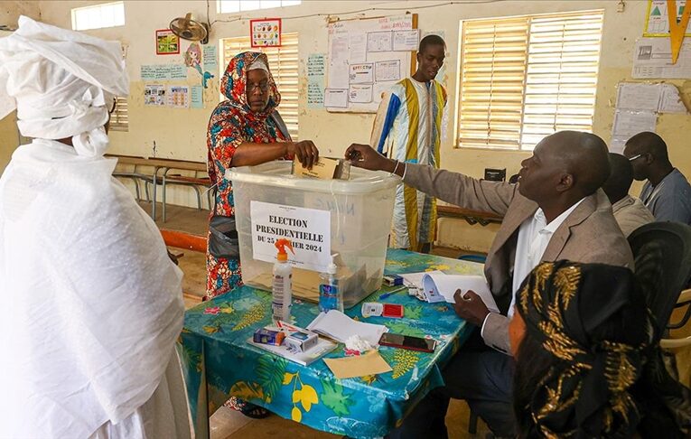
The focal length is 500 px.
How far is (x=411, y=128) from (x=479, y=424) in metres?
1.92

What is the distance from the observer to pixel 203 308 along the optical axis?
1.73 meters

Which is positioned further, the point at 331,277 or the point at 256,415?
the point at 256,415

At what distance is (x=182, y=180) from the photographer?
20.4 feet

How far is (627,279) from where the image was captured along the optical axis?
0.95 m

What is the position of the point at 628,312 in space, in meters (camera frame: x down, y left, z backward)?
(0.18, -0.53, -0.94)

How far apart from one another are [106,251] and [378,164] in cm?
134

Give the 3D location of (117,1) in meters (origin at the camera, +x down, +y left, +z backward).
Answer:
(-2.96, 3.08, -6.76)

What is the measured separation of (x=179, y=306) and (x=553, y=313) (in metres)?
0.88

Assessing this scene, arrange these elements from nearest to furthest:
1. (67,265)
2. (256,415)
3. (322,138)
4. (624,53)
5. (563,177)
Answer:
(67,265) < (563,177) < (256,415) < (624,53) < (322,138)

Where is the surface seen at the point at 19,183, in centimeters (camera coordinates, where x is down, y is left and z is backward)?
(-8, 74, -113)

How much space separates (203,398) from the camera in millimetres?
1572

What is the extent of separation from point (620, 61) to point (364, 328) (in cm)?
372

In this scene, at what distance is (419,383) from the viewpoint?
130 cm

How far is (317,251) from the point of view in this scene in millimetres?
1694

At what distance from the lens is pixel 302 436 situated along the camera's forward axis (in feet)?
7.57

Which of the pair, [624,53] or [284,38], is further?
[284,38]

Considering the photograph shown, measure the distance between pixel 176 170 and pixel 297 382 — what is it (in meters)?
5.99

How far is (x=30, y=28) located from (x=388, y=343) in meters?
1.19

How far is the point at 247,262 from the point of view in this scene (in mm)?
1926

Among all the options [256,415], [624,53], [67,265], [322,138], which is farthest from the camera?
[322,138]

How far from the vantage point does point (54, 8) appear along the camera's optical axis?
7.48 meters

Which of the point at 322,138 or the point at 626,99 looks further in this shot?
the point at 322,138
